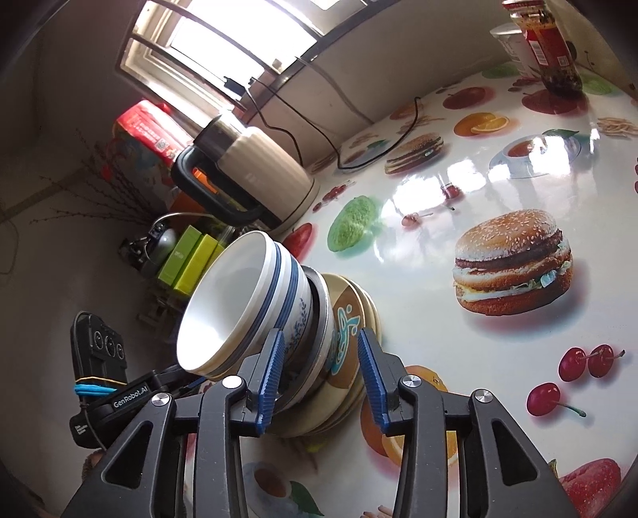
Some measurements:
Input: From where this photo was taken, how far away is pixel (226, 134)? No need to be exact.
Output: 344 millimeters
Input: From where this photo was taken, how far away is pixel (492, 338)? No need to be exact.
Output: 118 millimeters
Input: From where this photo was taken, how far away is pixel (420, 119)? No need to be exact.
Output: 326 millimeters
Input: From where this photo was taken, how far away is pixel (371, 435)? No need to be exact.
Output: 138 millimeters
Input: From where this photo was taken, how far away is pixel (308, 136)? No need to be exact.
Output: 535 millimeters
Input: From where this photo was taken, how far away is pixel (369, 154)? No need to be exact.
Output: 380 millimeters
